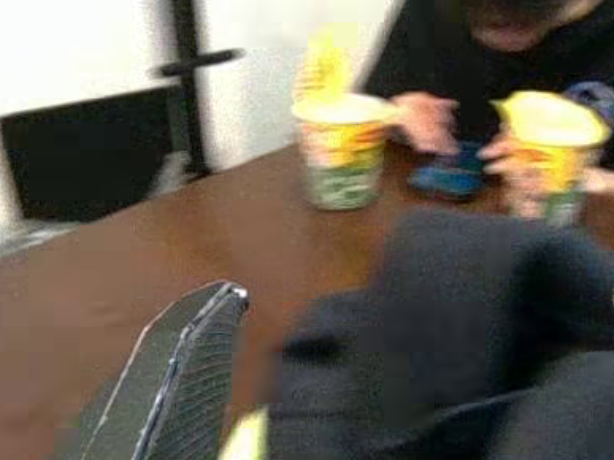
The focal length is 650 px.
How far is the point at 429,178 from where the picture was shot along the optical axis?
772mm

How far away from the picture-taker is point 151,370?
8.3 centimetres

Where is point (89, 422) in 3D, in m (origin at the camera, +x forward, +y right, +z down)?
(0.076, -0.024, 0.021)

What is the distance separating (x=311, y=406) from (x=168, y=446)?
13.9cm

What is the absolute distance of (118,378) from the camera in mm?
82

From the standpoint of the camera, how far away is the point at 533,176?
63.6cm

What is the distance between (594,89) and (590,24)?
8.5 centimetres

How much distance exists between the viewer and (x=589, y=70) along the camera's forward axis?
0.829 meters

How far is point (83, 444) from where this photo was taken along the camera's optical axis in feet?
0.240

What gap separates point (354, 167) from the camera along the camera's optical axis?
26.76 inches

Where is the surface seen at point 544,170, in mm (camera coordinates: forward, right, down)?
(622, 235, -59)

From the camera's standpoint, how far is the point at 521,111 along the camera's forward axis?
2.223 ft

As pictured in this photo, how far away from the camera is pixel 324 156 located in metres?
0.669

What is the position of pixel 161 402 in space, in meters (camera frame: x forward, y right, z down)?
(0.078, -0.017, 0.020)
